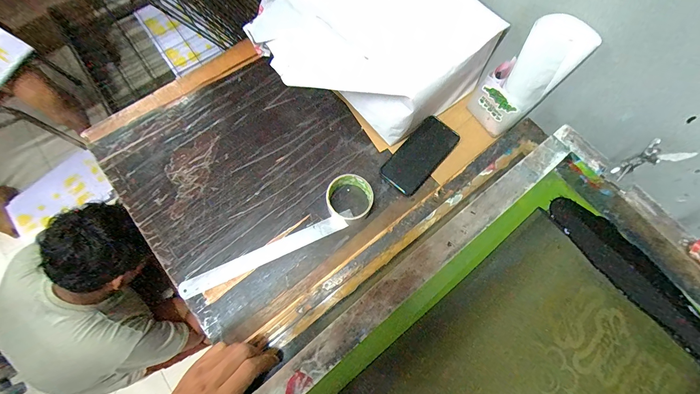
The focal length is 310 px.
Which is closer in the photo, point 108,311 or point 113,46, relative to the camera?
point 108,311

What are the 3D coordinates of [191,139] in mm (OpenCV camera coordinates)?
(-316, -115, 619)

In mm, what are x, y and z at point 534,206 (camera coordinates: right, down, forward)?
(239, 13, 403)

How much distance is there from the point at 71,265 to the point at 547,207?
94.4cm

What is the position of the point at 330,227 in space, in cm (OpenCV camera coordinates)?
(-3.5, 5.6, 57.3)

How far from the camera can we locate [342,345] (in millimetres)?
291

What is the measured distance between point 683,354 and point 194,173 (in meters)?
0.758

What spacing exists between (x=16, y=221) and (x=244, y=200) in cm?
140.5

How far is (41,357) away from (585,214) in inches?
46.28

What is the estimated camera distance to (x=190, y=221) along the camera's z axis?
1.864ft

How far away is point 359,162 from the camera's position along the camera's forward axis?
0.614 meters

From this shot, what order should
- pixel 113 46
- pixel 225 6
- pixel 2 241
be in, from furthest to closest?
pixel 113 46 → pixel 2 241 → pixel 225 6

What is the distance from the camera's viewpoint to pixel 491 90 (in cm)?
55.7

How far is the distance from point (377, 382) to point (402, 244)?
0.162 metres

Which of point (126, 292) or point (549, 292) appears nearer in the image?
point (549, 292)

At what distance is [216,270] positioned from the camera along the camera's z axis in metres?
0.546

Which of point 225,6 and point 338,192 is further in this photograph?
point 225,6

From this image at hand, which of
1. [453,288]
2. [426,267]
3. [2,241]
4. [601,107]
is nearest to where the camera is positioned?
[426,267]

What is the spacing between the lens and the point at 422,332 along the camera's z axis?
1.115ft

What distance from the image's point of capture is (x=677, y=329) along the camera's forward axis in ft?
1.226

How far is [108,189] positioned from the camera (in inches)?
51.57

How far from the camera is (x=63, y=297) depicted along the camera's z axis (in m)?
0.734

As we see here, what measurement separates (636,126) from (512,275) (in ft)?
1.041
